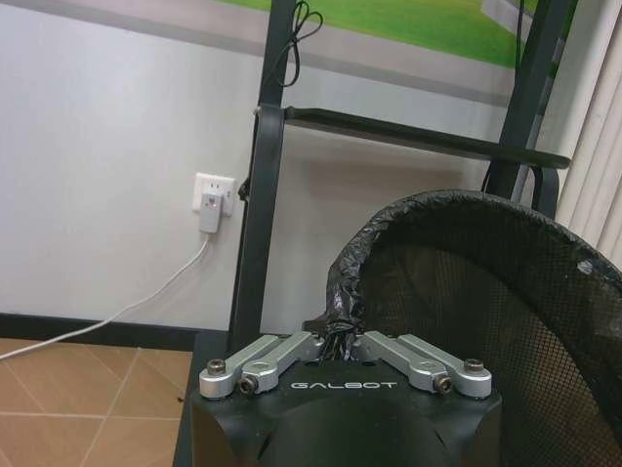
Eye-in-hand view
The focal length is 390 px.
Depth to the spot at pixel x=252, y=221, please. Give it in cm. 59.3 cm
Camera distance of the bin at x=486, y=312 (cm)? 28.8 cm
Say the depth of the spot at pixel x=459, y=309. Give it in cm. 28.6 cm
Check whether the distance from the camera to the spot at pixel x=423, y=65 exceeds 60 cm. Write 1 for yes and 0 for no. 1
